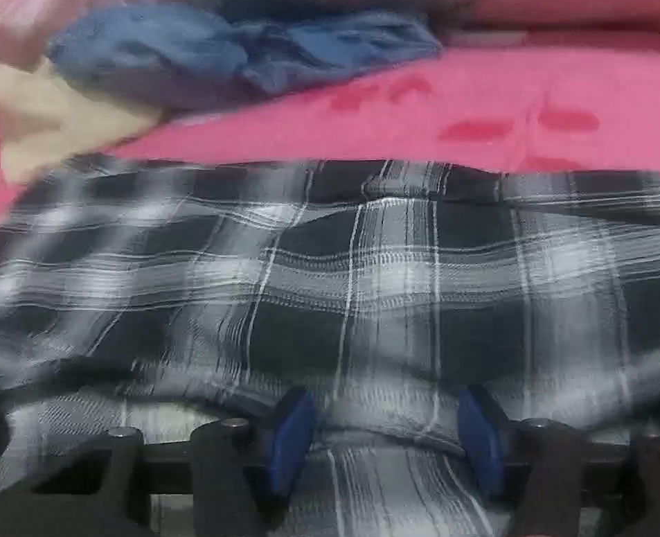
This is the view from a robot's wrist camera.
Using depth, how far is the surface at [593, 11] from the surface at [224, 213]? They're about 18.8 inches apart.
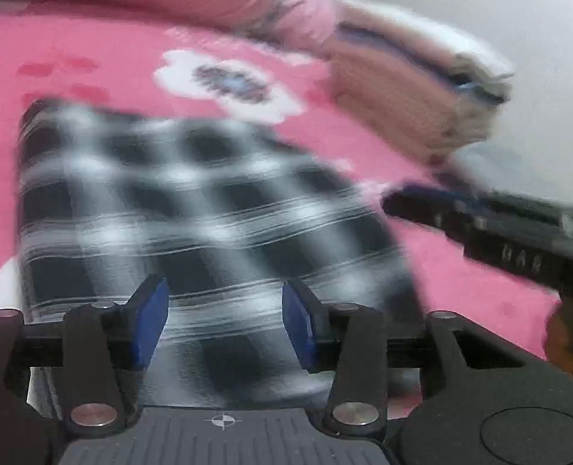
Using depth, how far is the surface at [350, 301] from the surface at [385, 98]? They're about 22.2 inches apart.
